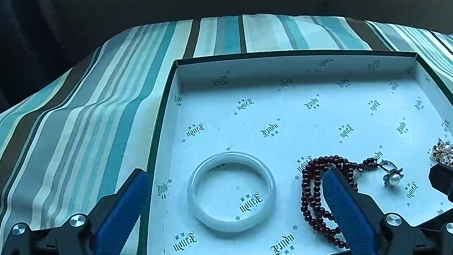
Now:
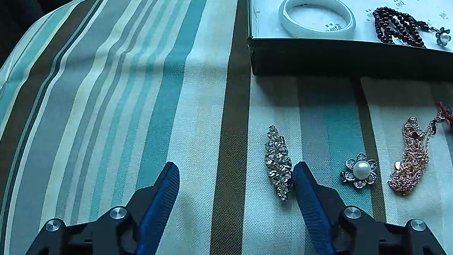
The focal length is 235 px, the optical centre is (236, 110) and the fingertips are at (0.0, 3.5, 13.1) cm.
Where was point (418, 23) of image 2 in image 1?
[363, 164]
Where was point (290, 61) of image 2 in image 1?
out of view
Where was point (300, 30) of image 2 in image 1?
[208, 219]
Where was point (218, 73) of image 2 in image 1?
out of view
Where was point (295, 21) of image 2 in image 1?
[203, 208]
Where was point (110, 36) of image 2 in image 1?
[43, 186]
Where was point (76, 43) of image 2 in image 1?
[18, 180]
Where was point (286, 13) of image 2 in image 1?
[194, 194]
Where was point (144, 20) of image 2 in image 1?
[69, 173]
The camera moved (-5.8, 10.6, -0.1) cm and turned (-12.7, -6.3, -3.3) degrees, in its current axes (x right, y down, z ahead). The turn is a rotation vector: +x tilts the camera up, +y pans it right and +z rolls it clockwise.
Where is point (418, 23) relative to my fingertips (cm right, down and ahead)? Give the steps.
Match in image 1: (363, 164)
Lens distortion: too large to triangulate
Estimated depth ≈ 17.6 cm
Right of the camera ≈ 18.9 cm
Down from the camera ≈ -9.0 cm
From the fingertips = (right, down, depth) - fingertips = (18.9, -9.0, 17.6) - (0.0, 3.5, 13.1) = (18.9, -12.5, 4.5) cm
Is that point where the fingertips would close? no
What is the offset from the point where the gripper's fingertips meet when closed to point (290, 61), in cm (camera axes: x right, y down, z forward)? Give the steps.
Match in image 1: out of view, so can't triangulate
Estimated depth ≈ 14.9 cm
Right of the camera ≈ 3.6 cm
Down from the camera ≈ -3.2 cm
From the fingertips = (right, down, depth) - fingertips = (3.6, -3.2, 14.9) - (0.0, 3.5, 13.1) = (3.6, -6.7, 1.8) cm
Is that point where the fingertips would close? no
